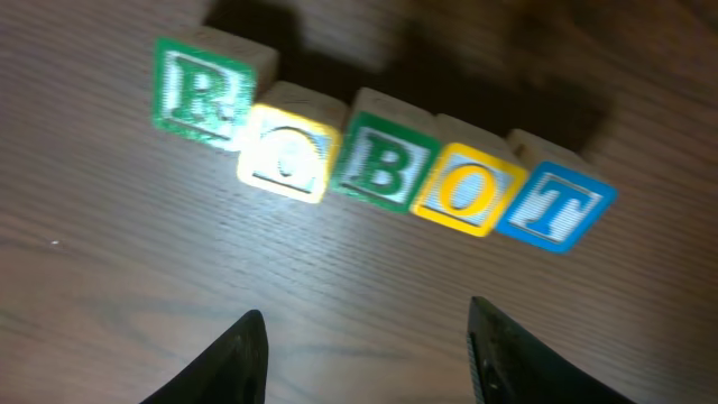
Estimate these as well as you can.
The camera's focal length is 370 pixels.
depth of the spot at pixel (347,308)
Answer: 7.7 inches
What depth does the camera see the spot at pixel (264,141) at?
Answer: 4.6 inches
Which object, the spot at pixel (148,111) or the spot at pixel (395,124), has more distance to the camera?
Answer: the spot at pixel (148,111)
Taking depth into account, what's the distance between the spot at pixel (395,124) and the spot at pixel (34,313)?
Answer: 9.7 inches
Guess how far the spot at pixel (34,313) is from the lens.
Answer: 8.5 inches
